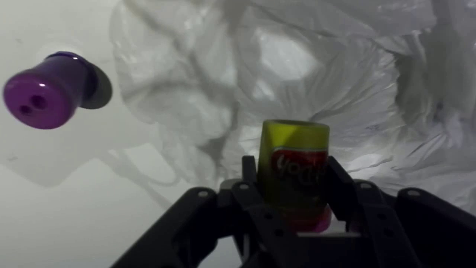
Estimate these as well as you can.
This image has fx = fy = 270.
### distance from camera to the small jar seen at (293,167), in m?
0.149m

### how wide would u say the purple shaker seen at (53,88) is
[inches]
2.0in

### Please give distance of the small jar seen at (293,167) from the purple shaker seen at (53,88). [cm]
17.6cm

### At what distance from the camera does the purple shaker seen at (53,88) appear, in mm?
195mm

